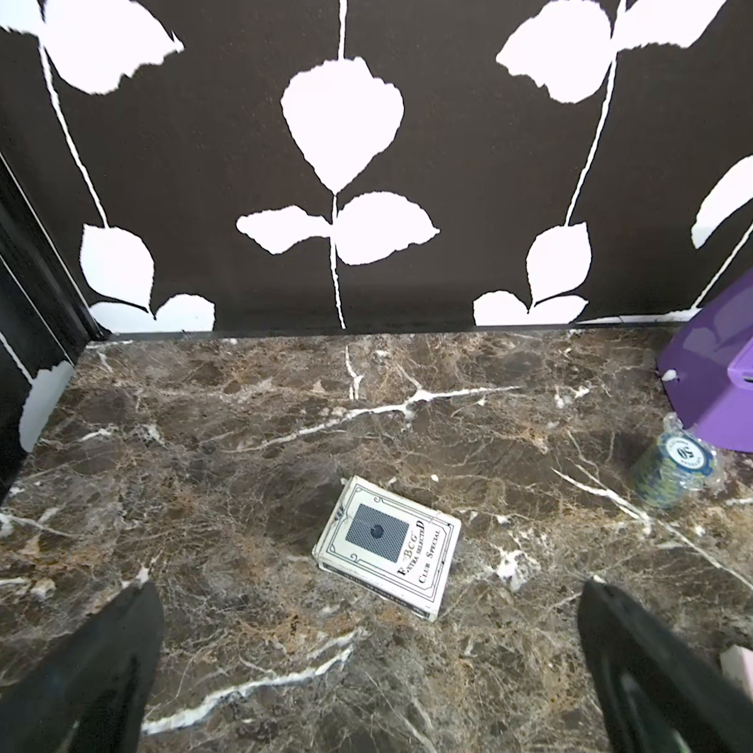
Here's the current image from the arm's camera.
(1) Is the purple metronome on the left or right of the gripper as seen in the photo?
Solution: Right
(2) How much further along its pointing direction must the tool tip go to reach the level of the purple metronome?
Solution: 25.2 centimetres
